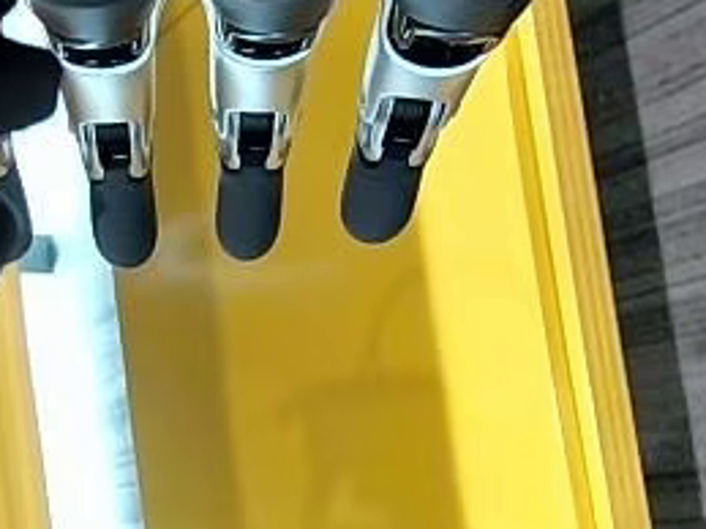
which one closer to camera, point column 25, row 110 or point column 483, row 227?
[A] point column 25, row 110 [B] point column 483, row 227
A
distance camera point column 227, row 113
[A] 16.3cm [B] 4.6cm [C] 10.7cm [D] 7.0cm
A
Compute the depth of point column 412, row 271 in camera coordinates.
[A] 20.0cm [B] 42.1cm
B
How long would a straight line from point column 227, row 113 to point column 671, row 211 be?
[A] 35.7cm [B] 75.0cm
A
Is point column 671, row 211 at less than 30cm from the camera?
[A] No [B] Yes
A
